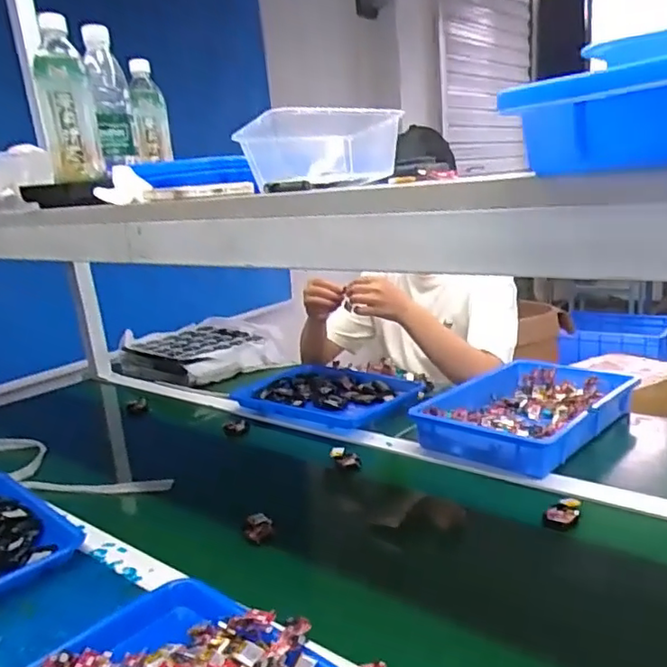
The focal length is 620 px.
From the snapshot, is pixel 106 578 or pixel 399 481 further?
pixel 399 481

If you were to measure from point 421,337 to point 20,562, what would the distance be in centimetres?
69.6

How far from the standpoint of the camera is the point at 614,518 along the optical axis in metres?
0.743

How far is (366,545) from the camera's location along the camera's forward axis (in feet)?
3.948

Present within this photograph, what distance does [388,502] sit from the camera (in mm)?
1210

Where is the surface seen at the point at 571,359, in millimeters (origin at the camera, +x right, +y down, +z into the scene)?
(1061, 118, 2693)

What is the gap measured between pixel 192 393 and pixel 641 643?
987mm

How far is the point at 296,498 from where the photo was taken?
116.4 cm

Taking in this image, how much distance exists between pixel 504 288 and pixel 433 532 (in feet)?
1.728

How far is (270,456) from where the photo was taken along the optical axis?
1.138 meters

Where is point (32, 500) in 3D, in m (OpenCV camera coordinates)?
(-0.414, 0.231, 0.855)

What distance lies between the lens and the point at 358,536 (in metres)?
1.190

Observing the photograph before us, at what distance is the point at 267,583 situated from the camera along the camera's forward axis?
73.2 centimetres

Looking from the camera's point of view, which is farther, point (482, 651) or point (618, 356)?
point (618, 356)

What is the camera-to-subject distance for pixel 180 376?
1357 mm

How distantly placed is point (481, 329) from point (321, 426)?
389mm

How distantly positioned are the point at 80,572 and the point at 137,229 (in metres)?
0.415

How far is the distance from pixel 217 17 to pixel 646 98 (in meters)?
1.990

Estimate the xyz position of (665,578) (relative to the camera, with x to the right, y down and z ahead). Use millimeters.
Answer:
(616, 455, 1088)

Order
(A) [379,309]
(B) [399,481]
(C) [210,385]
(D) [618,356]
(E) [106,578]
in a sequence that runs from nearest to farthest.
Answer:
(E) [106,578] < (A) [379,309] < (B) [399,481] < (C) [210,385] < (D) [618,356]

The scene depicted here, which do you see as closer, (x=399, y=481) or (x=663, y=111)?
(x=663, y=111)

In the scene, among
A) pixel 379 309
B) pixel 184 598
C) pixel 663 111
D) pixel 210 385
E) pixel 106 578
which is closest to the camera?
pixel 663 111

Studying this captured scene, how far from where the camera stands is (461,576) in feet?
3.985
